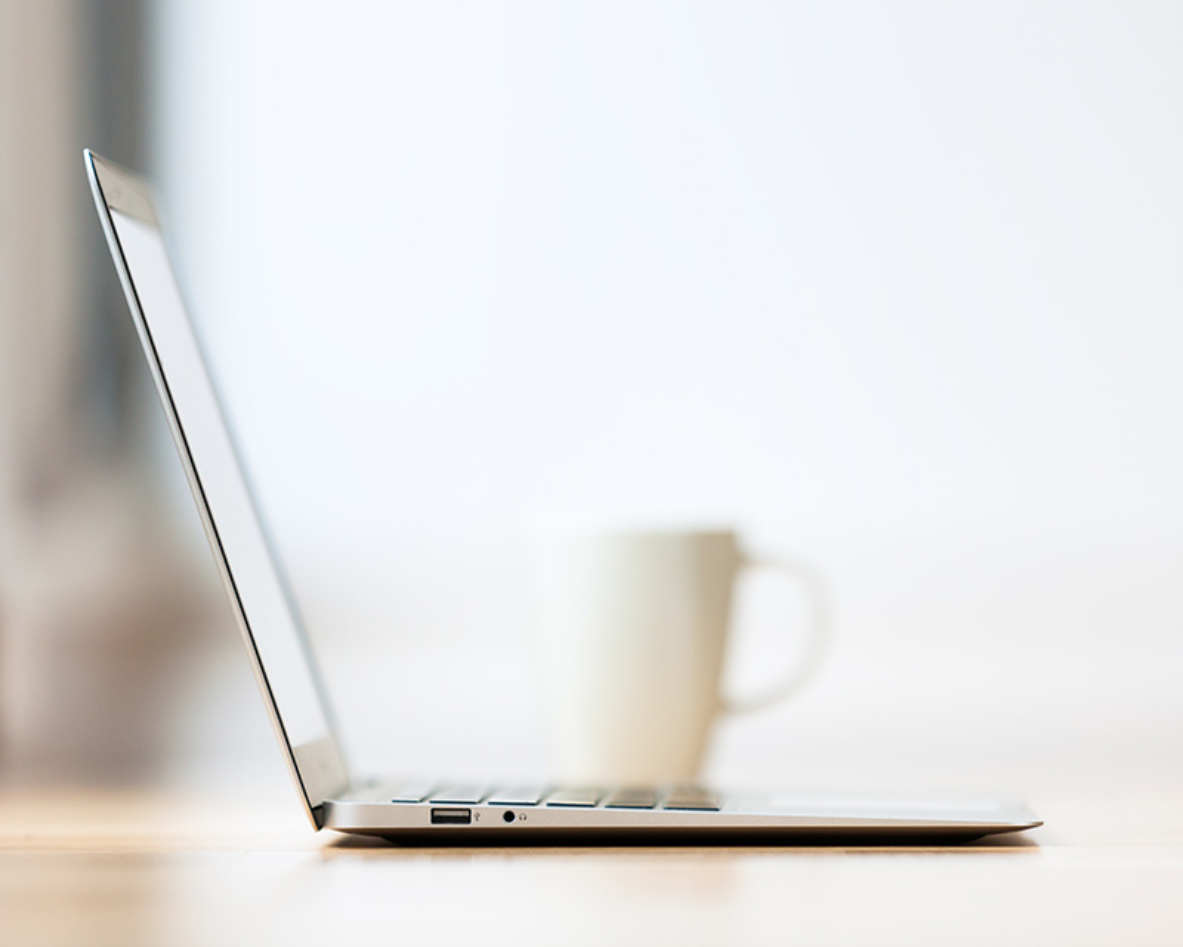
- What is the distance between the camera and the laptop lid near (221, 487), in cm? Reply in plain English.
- The range from the camera to the laptop lid near (221, 487) is 62.9 cm.
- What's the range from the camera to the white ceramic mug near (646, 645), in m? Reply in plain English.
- The white ceramic mug near (646, 645) sits 0.696 m from the camera.
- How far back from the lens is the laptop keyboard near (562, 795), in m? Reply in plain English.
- The depth of the laptop keyboard near (562, 795) is 0.620 m.
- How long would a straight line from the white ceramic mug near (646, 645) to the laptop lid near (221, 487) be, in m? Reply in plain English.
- Measured point to point, the white ceramic mug near (646, 645) and the laptop lid near (221, 487) are 0.168 m apart.
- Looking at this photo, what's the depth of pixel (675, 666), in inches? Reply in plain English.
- From the viewpoint of this photo, pixel (675, 666) is 27.4 in away.
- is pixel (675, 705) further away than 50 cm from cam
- Yes.
